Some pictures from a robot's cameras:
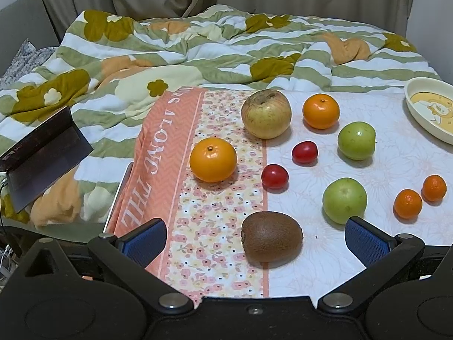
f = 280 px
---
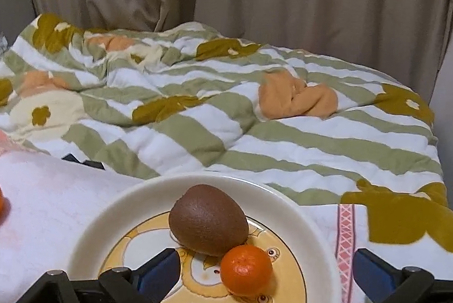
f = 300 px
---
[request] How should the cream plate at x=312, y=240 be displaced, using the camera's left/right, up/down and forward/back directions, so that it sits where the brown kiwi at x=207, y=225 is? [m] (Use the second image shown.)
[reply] Left by 0.079 m / up by 0.012 m / back by 0.008 m
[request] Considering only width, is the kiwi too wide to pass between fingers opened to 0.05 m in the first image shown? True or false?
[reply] True
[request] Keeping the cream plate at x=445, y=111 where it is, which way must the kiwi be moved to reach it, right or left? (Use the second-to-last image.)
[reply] Right
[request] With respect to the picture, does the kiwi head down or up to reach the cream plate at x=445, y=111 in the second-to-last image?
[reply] Up
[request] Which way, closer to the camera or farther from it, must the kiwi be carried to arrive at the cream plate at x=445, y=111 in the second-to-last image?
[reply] Farther
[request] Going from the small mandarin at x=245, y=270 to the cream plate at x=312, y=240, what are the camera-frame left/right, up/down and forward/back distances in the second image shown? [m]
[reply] Right by 0.049 m / up by 0.015 m / forward by 0.027 m
